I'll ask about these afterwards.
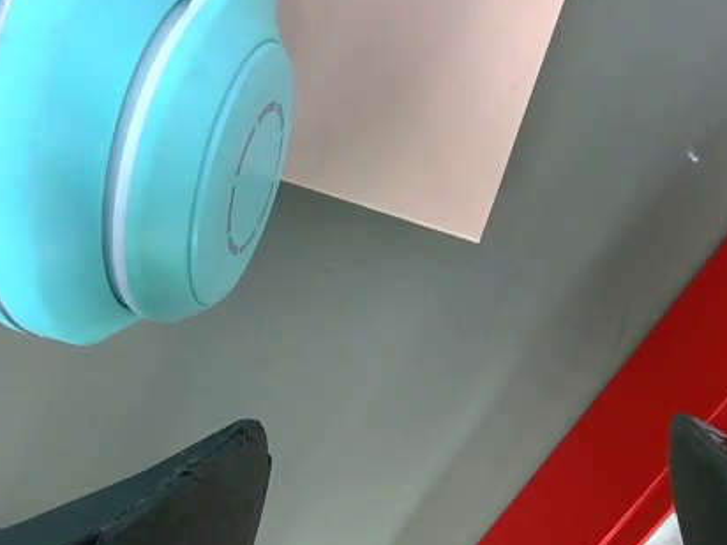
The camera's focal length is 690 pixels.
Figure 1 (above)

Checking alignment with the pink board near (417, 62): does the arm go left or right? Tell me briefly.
It's left for the pink board near (417, 62).
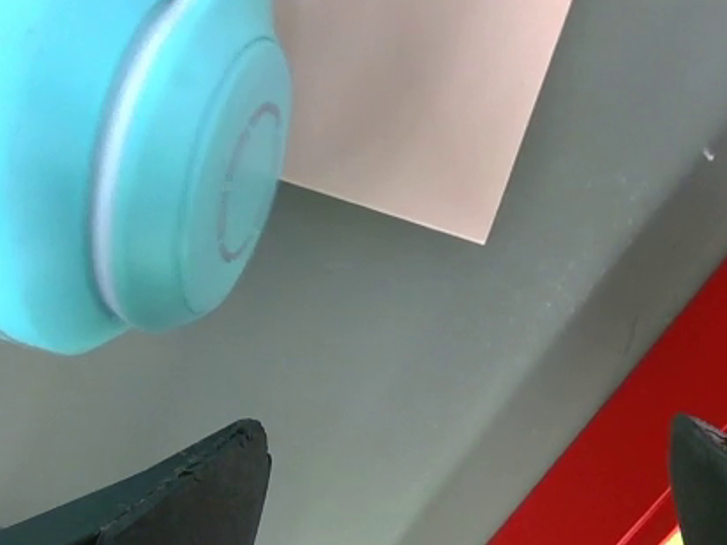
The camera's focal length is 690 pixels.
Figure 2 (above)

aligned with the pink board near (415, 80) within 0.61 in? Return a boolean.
False
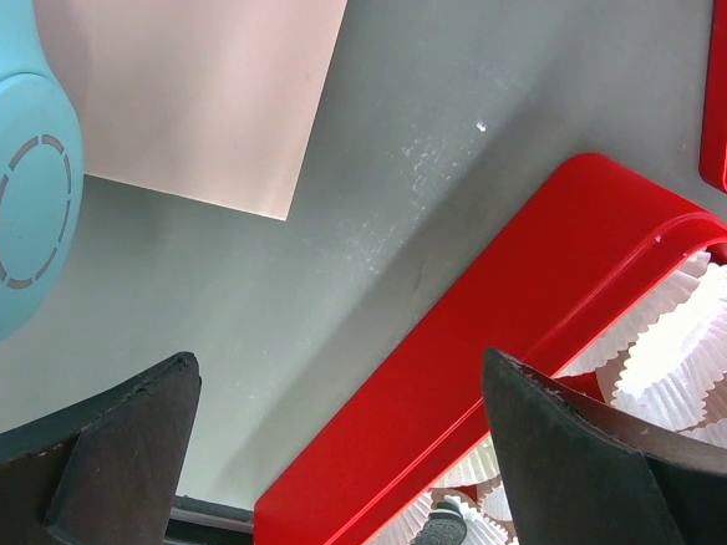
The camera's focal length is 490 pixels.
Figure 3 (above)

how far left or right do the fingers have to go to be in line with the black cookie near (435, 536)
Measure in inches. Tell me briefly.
Close to 2.2 in right.
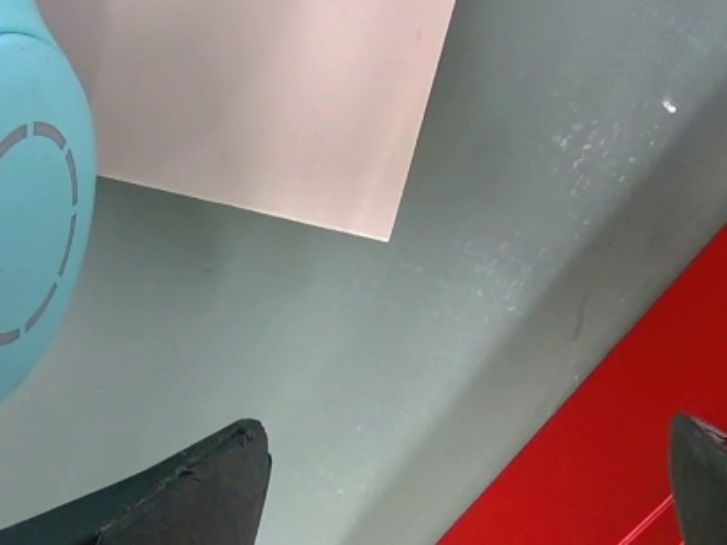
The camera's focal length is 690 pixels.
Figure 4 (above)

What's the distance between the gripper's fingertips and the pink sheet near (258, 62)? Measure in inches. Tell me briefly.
3.4 in from the fingertips.
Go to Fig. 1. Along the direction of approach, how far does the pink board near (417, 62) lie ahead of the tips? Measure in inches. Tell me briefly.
The pink board near (417, 62) is 3.7 in ahead.
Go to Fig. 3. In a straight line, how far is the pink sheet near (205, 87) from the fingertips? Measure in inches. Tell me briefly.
3.5 in.
